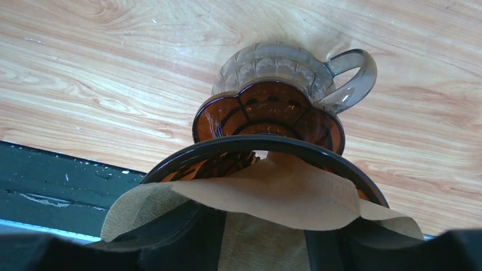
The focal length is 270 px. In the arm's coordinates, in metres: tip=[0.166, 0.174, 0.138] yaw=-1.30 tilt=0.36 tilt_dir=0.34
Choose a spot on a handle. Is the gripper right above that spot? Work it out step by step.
Handle: pixel (354, 58)
Where the gripper would land: (256, 184)
Gap right in the image ~ 0.068 m
Gap up in the image ~ 0.050 m
Image right, in the arm's axes = (cos(yaw), sin(yaw)) = (cos(-1.30), sin(-1.30)) = (0.267, -0.964)
Image up, in the arm's axes = (-sin(yaw), cos(yaw)) = (0.964, 0.267)
Move = gap right * image right + gap up * image up = 0.068 * (0.267, -0.964) + 0.050 * (0.964, 0.267) = (0.066, -0.052) m
New position = tip + move = (0.166, 0.174) + (0.066, -0.052) = (0.232, 0.122) m
Distance to move = sqrt(0.066**2 + (-0.052)**2) = 0.084 m
Lined up (within 0.02 m)? 0.084 >= 0.02, so no
